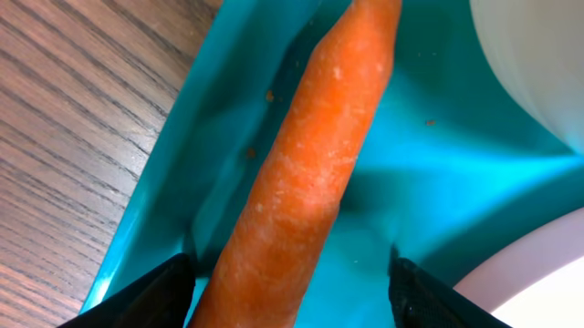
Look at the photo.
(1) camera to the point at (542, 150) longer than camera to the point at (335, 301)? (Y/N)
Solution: N
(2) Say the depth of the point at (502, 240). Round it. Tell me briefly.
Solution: It's roughly 9 cm from the lens.
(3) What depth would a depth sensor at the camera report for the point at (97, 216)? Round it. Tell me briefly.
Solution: It's about 9 cm away.
